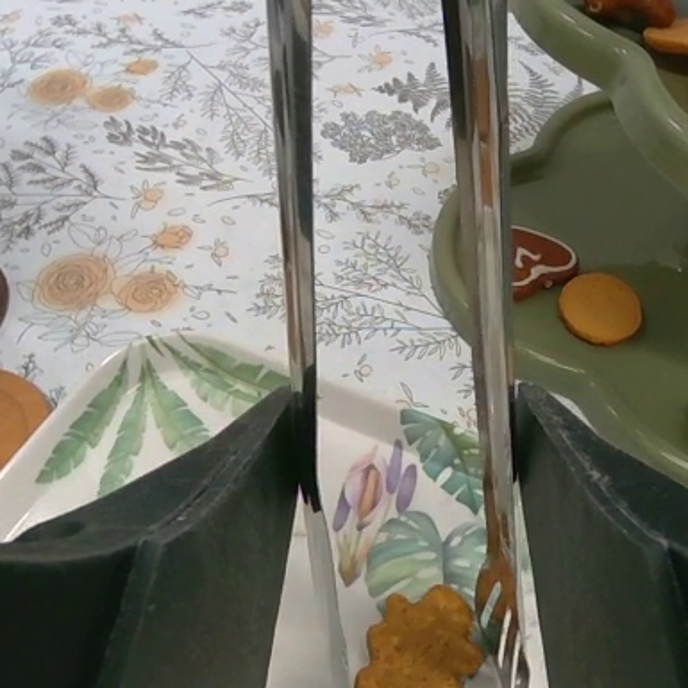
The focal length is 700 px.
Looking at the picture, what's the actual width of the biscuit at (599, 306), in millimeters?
42
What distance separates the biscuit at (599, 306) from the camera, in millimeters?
349
